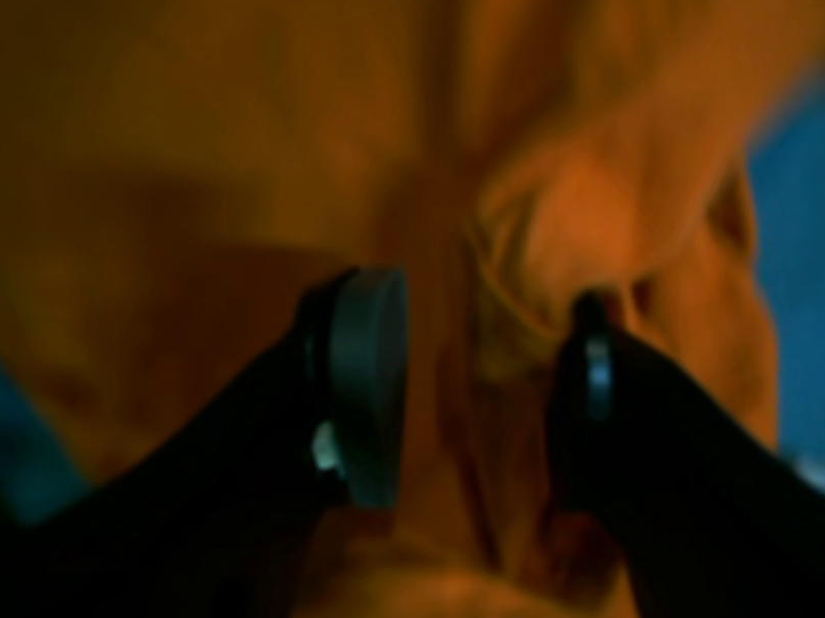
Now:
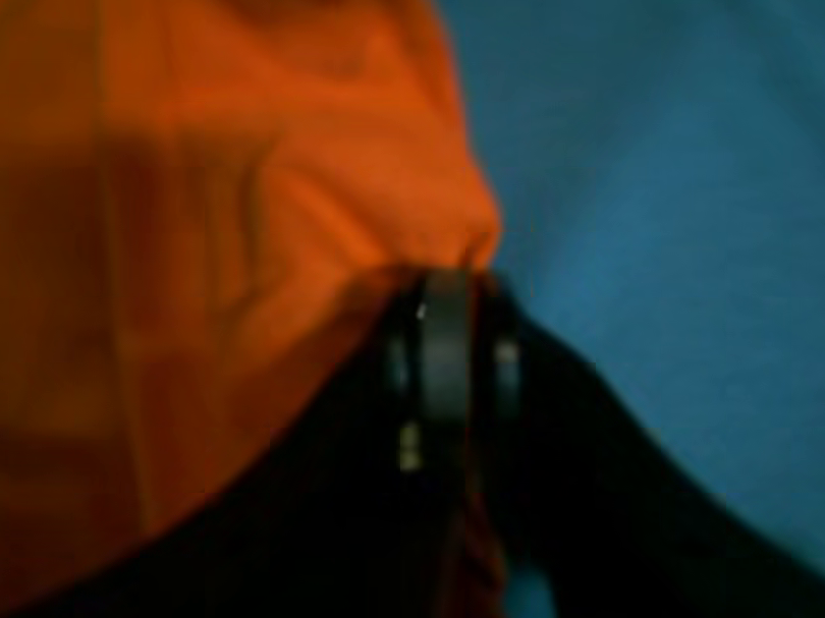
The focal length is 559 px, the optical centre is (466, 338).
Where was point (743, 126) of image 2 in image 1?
out of view
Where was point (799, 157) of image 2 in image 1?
out of view
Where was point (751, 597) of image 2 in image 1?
on the gripper
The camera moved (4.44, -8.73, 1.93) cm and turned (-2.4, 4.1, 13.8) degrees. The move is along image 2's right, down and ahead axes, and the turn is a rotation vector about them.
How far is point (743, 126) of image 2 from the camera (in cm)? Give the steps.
Match in image 1: out of view, so can't triangulate
Depth by eye: about 9.4 cm
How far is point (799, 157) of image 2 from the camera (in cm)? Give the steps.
Match in image 1: out of view, so can't triangulate
Depth by eye: about 9.2 cm
